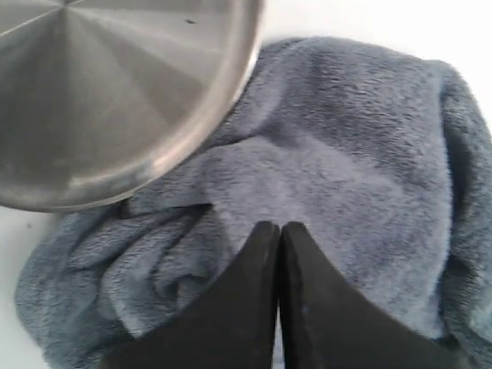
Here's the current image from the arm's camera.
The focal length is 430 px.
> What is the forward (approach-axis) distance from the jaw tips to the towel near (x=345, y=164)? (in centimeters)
About 9.9 cm.
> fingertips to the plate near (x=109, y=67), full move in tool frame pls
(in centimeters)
Move 10.6 cm left, 2.8 cm up and 18.3 cm forward.
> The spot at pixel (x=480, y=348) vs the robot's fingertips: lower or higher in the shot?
In the shot, the spot at pixel (x=480, y=348) appears lower than the robot's fingertips.
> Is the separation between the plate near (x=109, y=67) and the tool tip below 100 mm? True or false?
false
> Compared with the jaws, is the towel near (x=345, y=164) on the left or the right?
Right, I think.
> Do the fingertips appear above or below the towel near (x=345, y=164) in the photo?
The fingertips appear below the towel near (x=345, y=164) in the photo.
